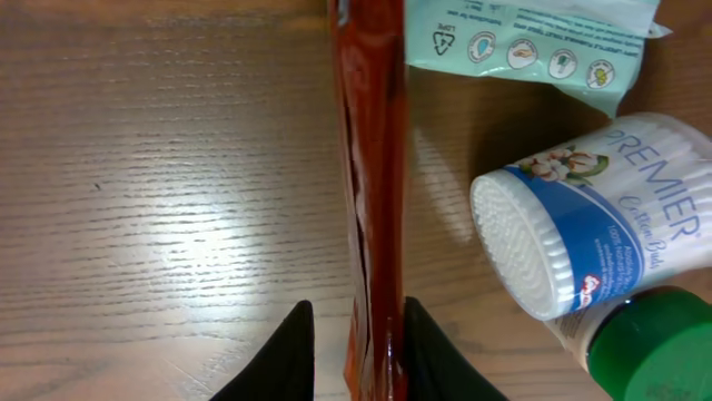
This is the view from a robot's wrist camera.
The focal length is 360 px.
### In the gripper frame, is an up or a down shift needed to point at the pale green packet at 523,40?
To aim directly at the pale green packet at 523,40, the end effector must shift, in its own frame, up.

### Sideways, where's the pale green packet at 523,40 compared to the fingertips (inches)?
Close to 2.8 in to the right.

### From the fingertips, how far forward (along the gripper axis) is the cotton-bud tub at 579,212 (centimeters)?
Roughly 5.8 cm.

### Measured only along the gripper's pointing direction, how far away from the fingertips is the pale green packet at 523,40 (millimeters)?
Around 95 mm to go.

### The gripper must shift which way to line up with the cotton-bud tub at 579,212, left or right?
Going by the photo, right.

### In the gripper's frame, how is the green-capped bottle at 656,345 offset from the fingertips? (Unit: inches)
Move 5.4 in to the right, 2.2 in down and 1.9 in forward.

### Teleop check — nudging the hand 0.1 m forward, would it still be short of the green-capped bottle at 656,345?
Nope.

